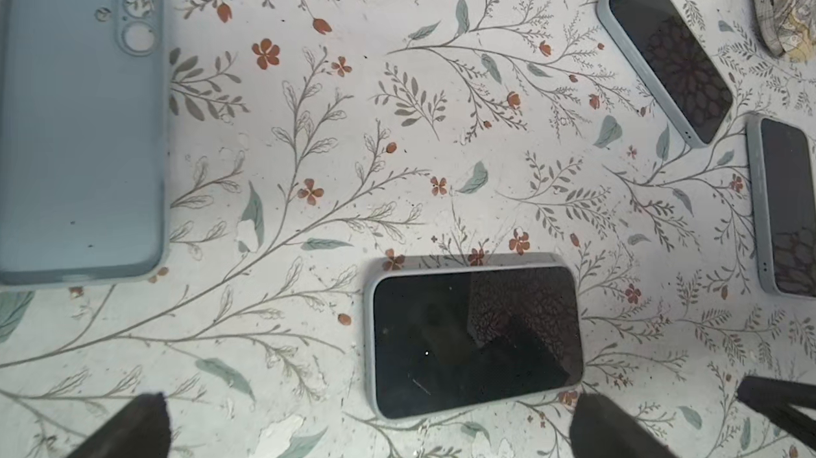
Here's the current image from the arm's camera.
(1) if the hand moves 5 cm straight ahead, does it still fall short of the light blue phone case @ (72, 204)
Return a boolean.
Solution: true
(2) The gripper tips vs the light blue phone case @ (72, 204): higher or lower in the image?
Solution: lower
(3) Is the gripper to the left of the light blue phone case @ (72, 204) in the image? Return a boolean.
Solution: false
